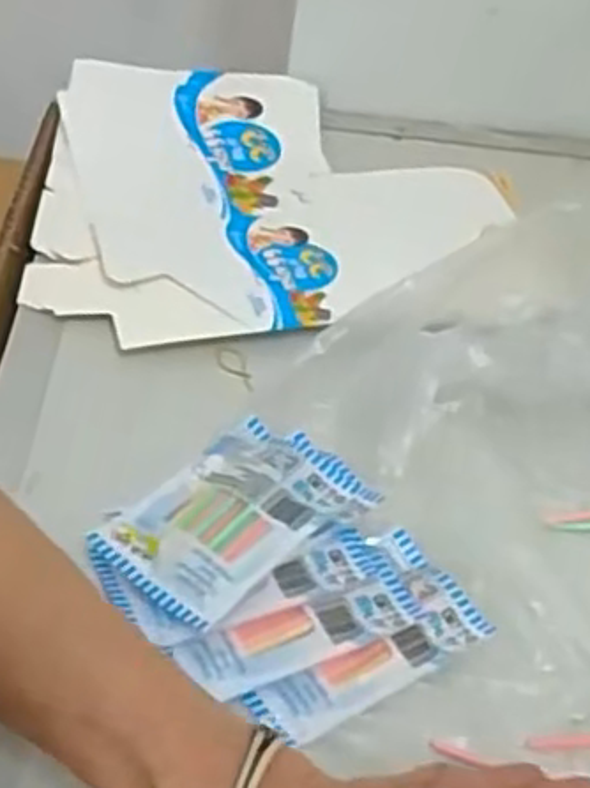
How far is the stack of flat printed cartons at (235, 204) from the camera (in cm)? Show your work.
Edge pixels: (52, 179), (512, 217)
True size ≈ 27.8 cm
Apparent size = √((512 - 52)² + (217 - 179)²) = 462 px
Focal length ≈ 1050 px
Distance = focal length × true size / apparent size = 1050 × 27.8 / 462 = 63.2 cm
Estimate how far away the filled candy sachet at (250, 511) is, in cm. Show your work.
Edge pixels: (142, 594), (331, 453)
True size ≈ 10.0 cm
Apparent size = √((331 - 142)² + (594 - 453)²) = 236 px
Distance = focal length × true size / apparent size = 1050 × 10.0 / 236 = 44.5 cm
